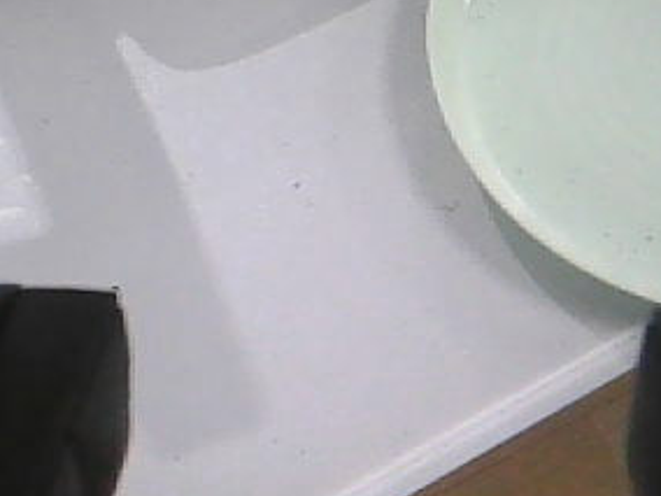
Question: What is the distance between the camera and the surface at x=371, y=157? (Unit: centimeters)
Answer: 35.8 centimeters

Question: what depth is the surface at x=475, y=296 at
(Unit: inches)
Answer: 13.4 inches

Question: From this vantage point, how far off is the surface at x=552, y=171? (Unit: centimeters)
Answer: 34.4 centimeters

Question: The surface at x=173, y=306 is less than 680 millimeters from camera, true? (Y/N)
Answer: Y

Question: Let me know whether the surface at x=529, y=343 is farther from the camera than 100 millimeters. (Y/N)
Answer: Y

